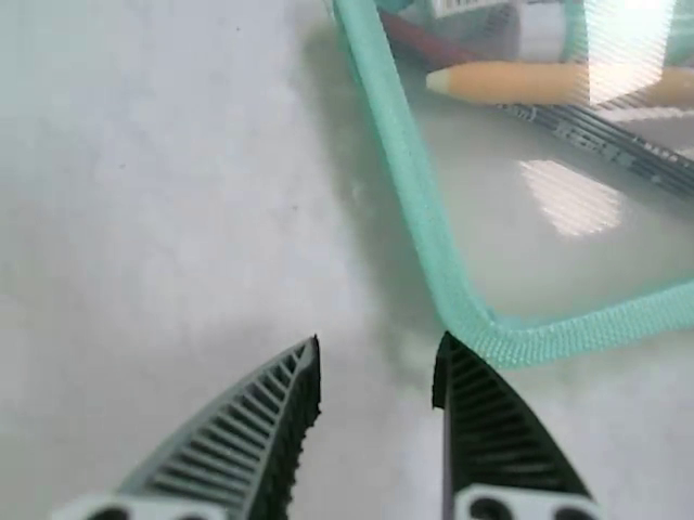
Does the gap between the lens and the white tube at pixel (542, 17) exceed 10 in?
No.

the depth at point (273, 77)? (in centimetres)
16.5 cm.

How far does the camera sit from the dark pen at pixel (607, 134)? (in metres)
0.151 m.

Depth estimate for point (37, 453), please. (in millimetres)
147 mm.

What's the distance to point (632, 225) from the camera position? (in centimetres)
14.5 cm.

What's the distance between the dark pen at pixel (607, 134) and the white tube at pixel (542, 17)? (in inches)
1.8 in.

